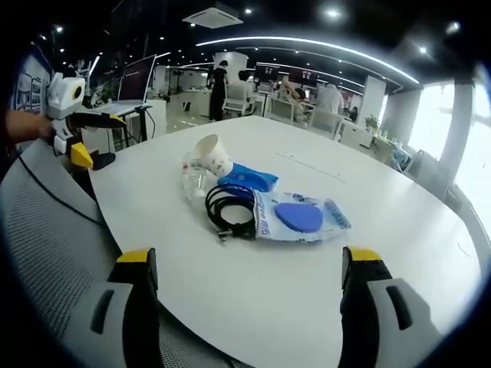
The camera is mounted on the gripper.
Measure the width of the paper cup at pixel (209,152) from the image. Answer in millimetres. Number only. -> 58
